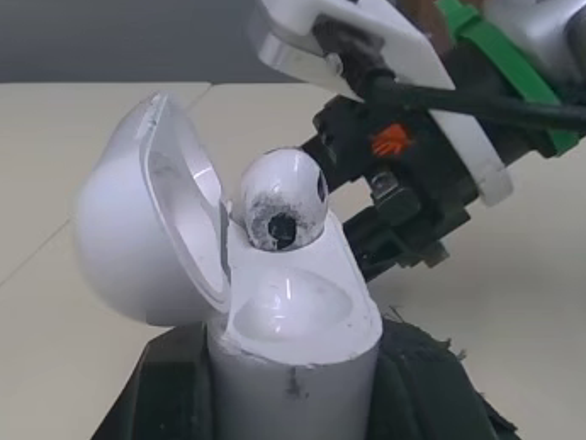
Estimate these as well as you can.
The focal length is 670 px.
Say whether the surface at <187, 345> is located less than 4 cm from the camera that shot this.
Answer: no
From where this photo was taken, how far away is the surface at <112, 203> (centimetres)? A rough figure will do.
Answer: 8 cm
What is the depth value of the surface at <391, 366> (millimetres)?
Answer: 77 mm
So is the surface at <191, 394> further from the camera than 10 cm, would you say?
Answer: no
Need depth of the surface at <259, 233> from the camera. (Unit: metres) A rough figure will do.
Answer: 0.09 m
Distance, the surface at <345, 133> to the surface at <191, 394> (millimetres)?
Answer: 177 mm
